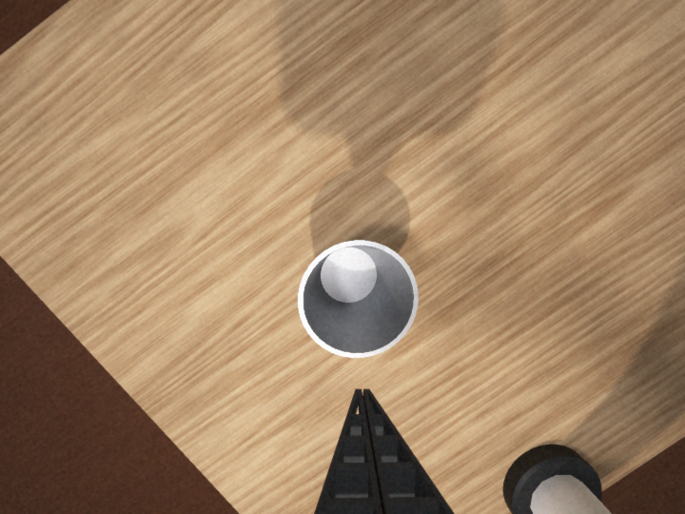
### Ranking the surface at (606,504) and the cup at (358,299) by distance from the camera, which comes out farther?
The surface at (606,504) is the farther one.

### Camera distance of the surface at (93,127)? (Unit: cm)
The depth is 28.2 centimeters.

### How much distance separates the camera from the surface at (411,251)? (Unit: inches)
Roughly 12.3 inches.

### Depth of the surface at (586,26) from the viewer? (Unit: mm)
Around 294 millimeters.

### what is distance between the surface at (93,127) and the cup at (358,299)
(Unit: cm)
roughly 25.5 centimeters

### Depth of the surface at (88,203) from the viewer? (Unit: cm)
The surface at (88,203) sits about 29.0 centimeters away.

